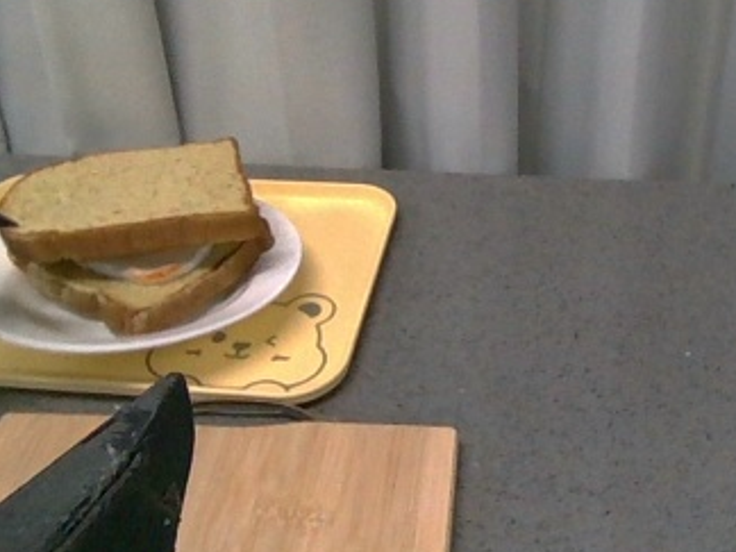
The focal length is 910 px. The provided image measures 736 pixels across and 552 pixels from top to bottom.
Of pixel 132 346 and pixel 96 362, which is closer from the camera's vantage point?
pixel 132 346

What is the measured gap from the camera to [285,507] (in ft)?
1.429

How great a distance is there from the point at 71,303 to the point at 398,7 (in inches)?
12.50

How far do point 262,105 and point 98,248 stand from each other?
224 mm

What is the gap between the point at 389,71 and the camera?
2.323ft

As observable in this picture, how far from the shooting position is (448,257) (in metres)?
0.618

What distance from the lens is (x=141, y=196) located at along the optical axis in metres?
0.551

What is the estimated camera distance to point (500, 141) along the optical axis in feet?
2.310

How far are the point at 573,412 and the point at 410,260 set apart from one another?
177mm

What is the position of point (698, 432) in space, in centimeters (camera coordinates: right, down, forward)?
(17.3, 8.3, 46.7)

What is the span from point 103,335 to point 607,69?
0.400 metres

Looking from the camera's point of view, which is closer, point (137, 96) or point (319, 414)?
point (319, 414)

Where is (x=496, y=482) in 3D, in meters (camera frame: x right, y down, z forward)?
(0.064, 0.101, 0.452)

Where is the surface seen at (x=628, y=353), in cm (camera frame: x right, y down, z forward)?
(15.2, 4.5, 52.1)

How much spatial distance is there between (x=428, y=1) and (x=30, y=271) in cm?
32.7

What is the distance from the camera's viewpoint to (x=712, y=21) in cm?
64.7

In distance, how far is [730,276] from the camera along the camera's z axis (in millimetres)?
577

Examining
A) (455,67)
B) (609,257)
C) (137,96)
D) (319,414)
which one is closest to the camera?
(319,414)

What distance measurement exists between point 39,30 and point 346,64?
0.741 ft

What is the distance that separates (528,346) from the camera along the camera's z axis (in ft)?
1.751

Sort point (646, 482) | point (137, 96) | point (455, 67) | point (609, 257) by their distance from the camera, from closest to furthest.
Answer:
point (646, 482) < point (609, 257) < point (455, 67) < point (137, 96)

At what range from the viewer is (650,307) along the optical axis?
1.822 feet

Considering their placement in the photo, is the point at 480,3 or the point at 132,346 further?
the point at 480,3
